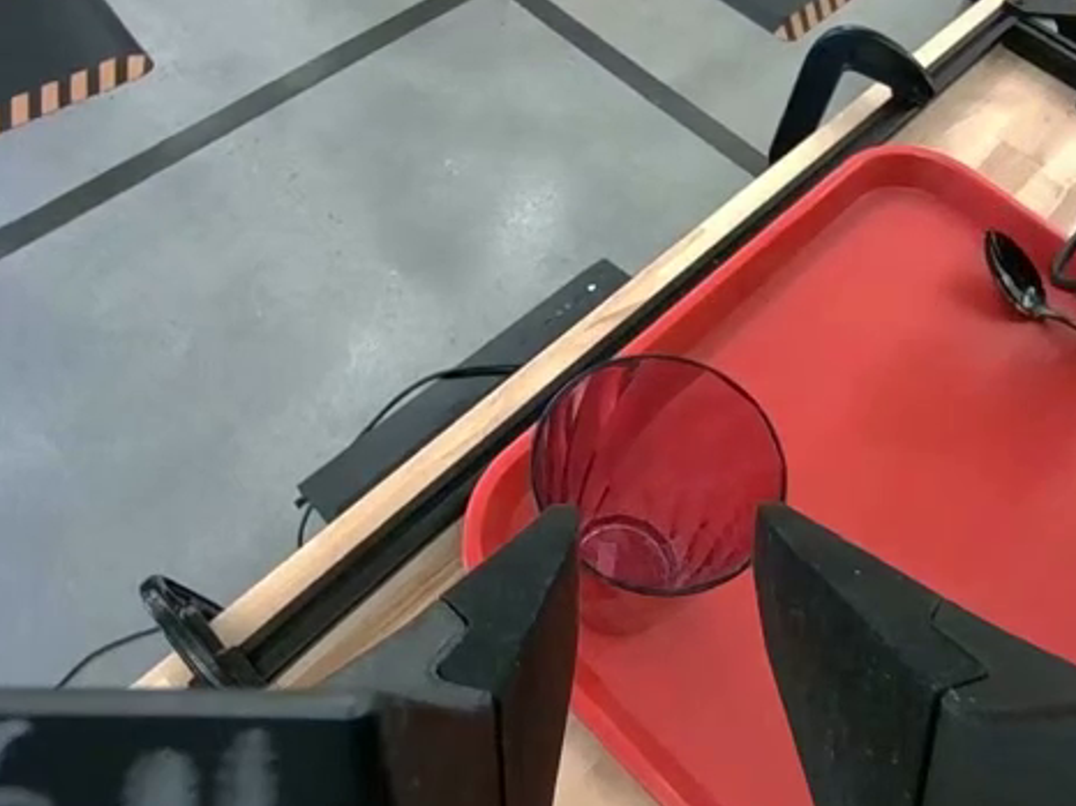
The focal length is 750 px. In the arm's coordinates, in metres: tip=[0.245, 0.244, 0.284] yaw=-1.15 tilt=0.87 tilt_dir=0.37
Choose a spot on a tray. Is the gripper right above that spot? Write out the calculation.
Tray: pixel (984, 460)
Going straight down, the gripper lands at: (602, 742)
Error right in the image ≈ 0.237 m
Error up in the image ≈ 0.161 m
Image right, in the arm's axes = (cos(yaw), sin(yaw)) = (cos(-1.15), sin(-1.15)) = (0.408, -0.913)
Image up, in the arm's axes = (-sin(yaw), cos(yaw)) = (0.913, 0.408)
Move = error right × image right + error up × image up = 0.237 × (0.408, -0.913) + 0.161 × (0.913, 0.408) = (0.244, -0.151) m
Target = tip + move = (0.245, 0.244) + (0.244, -0.151) = (0.489, 0.093) m
Length of the move = √(0.244² + (-0.151)²) = 0.287 m
Lined up (within 0.02 m)? 0.287 ≥ 0.02, so no
